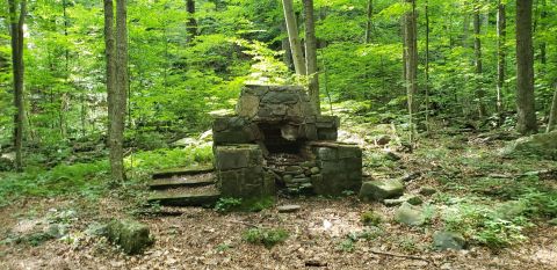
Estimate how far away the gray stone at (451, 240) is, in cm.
437.5
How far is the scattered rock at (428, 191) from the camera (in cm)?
628.9
